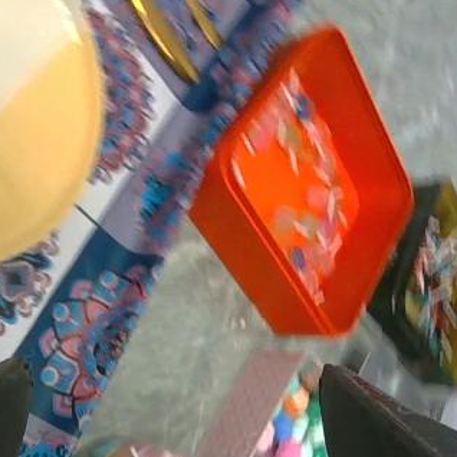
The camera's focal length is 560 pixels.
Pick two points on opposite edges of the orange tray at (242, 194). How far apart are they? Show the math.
True span ≈ 20.4 cm
Edge pixels: (253, 302), (364, 80)
Apparent span = sqrt((364 - 253)^2 + (302 - 80)^2) = 248 px
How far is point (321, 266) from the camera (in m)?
0.500
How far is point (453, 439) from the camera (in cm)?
9.3
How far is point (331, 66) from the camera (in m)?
0.456
